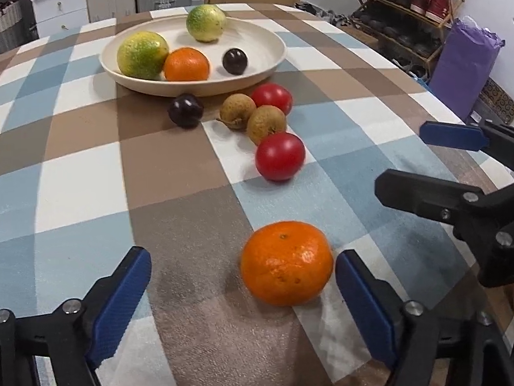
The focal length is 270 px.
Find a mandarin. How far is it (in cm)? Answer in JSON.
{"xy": [286, 263], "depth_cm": 10.4}
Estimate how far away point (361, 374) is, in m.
0.098
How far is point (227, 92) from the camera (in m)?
0.221
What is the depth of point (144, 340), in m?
0.105
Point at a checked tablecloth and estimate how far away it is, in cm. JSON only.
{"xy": [72, 174], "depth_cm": 16.5}
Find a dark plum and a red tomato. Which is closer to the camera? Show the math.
Dark plum: pixel (185, 111), depth ≈ 19.2 cm
Red tomato: pixel (279, 156), depth ≈ 15.8 cm
Comparison: 15.8 < 19.2
Closer: red tomato
